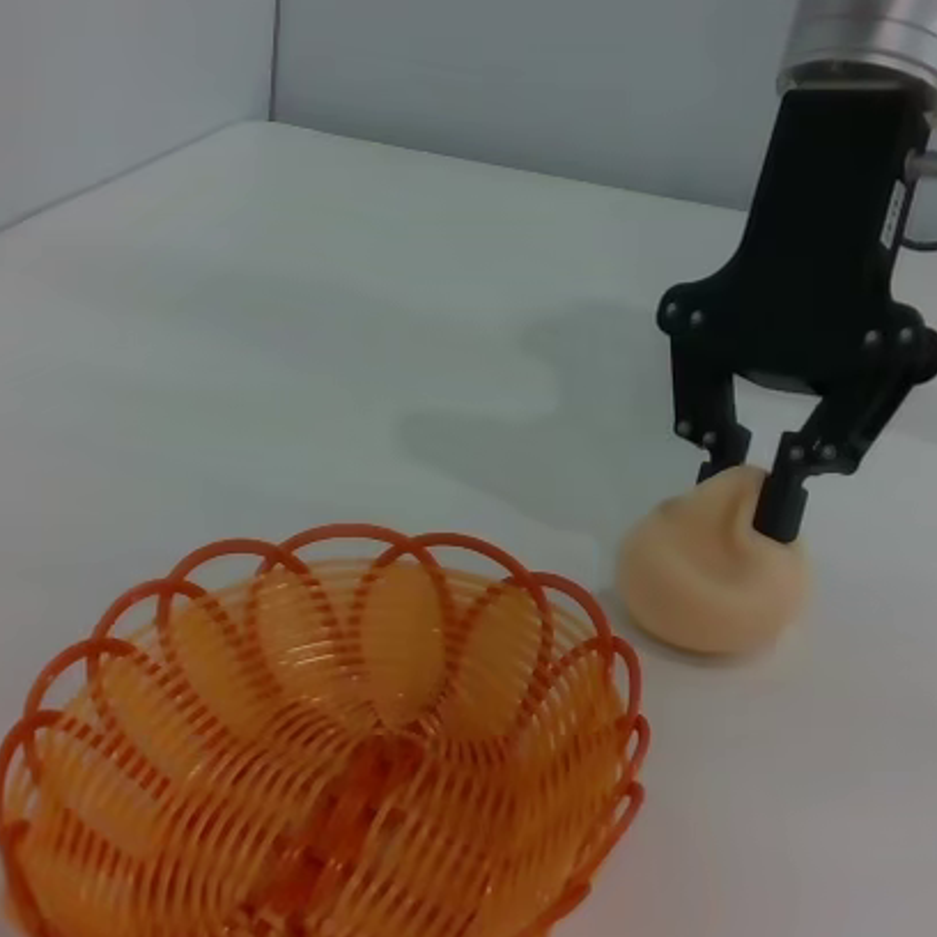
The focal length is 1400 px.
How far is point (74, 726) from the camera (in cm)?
37.6
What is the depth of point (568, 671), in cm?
41.7
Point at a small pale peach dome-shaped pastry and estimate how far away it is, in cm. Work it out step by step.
Pixel: (717, 568)
Endpoints: (674, 496), (753, 652)
Size in the image = sqrt((753 - 674)^2 + (652 - 496)^2) = 175 px
True size ≈ 5.5 cm
Depth = focal length * true size / size in the image = 1400 * 5.5 / 175 = 44.0 cm
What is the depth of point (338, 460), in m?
0.538
